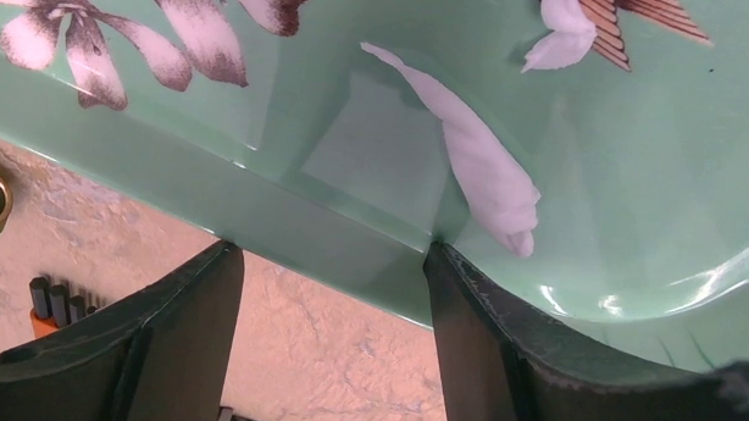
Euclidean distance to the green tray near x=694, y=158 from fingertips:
9 cm.
